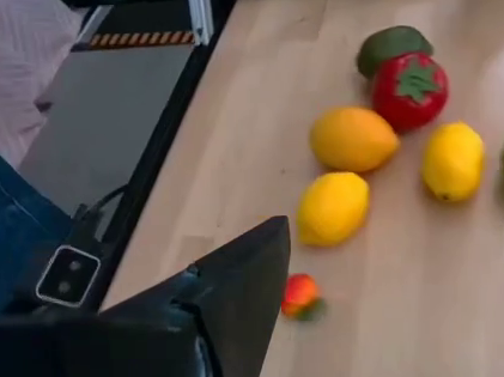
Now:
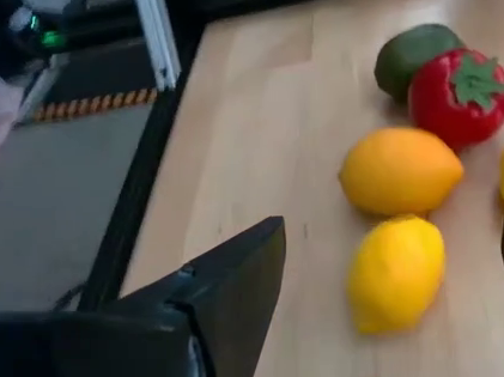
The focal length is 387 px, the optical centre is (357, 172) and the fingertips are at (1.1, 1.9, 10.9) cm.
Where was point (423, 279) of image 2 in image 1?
[346, 217]
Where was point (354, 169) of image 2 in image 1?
[319, 135]
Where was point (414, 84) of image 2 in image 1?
[377, 75]
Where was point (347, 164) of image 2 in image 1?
[314, 130]
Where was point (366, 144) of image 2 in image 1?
[330, 118]
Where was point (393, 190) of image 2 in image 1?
[344, 154]
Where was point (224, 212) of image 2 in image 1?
[229, 153]
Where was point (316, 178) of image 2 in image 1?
[298, 136]
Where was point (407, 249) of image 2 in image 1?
[339, 194]
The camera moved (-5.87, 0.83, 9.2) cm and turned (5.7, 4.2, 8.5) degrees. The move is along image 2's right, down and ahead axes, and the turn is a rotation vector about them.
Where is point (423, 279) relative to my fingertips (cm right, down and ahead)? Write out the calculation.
In image 1: (346, 217)
Lens distortion: small
Without the rotation = (346, 217) rotated by (-5.7, -4.2, -8.5) degrees = (327, 260)
Disparity in x = 327 − 423 = -96 px
Pixels from centre = 327 − 357 = -30 px
Depth = (focal length × move right − pixels from centre × move ahead) / disparity = (387 × (-5.87) − (-30) × 9.2) / (-96) = (-2271.69 − (-276)) / (-96) = -1995.69 / (-96) = 20.8 cm
Right of the camera = (x − centre x) × depth / focal length = (423 − 357) × 20.8 / 387 = 3.5 cm
Down from the camera = (y − centre y) × depth / focal length = (279 − 172) × 20.8 / 387 = 5.8 cm
Offset = (right, down, depth) − fingertips = (3.5, 5.8, 20.8) − (1.1, 1.9, 10.9) = (2.4, 3.9, 9.9) cm
Between the fingers? no
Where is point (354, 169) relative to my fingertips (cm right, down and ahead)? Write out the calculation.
In image 1: (319, 135)
Lens distortion: small
Without the rotation = (319, 135) rotated by (-5.7, -4.2, -8.5) degrees = (288, 181)
Disparity in x = 288 − 354 = -66 px
Pixels from centre = 288 − 357 = -69 px
Depth = (focal length × move right − pixels from centre × move ahead) / disparity = (387 × (-5.87) − (-69) × 9.2) / (-66) = (-2271.69 − (-634.8)) / (-66) = -1636.89 / (-66) = 24.8 cm
Right of the camera = (x − centre x) × depth / focal length = (354 − 357) × 24.8 / 387 = -0.2 cm
Down from the camera = (y − centre y) × depth / focal length = (169 − 172) × 24.8 / 387 = -0.2 cm
Offset = (right, down, depth) − fingertips = (-0.2, -0.2, 24.8) − (1.1, 1.9, 10.9) = (-1.3, -2.1, 13.9) cm
Between the fingers? no
